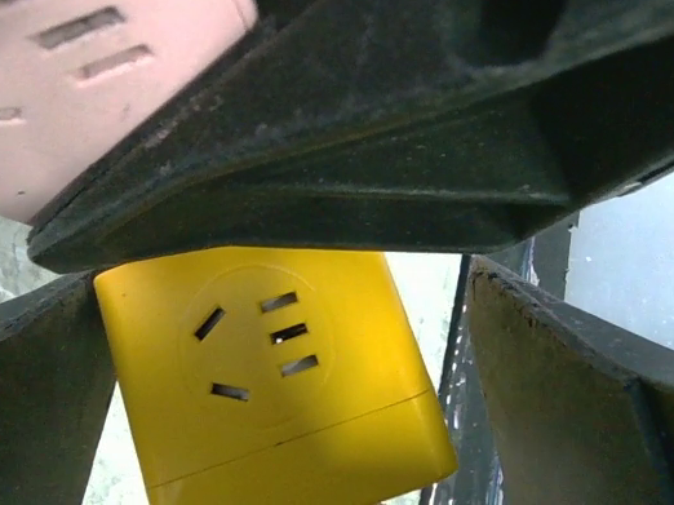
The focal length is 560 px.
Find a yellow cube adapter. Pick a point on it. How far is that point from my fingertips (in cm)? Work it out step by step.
Where the fingertips would meet: pixel (299, 264), depth: about 14.9 cm
Yellow cube adapter: pixel (284, 411), depth: about 10.1 cm
Ahead = object depth - fingertip depth = 10.1 - 14.9 = -4.8 cm
Right of the fingertips: about -0.1 cm
Down from the fingertips: about 2.1 cm
Total distance = sqrt(ahead^2 + right^2 + down^2) = sqrt((-4.8)^2 + (-0.1)^2 + 2.1^2) = 5.2 cm
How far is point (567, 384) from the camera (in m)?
0.087
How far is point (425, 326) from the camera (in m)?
0.381
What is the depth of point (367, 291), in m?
0.106
